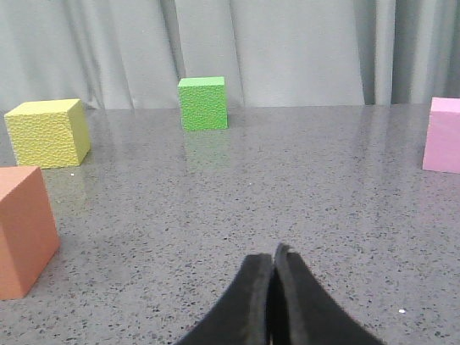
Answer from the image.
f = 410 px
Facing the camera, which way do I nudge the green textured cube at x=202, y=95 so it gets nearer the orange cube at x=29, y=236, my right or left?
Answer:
right
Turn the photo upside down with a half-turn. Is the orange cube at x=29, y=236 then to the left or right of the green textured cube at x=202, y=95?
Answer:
right
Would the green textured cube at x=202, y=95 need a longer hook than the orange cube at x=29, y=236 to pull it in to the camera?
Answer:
yes
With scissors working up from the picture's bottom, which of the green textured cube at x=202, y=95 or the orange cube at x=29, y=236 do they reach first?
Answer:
the orange cube
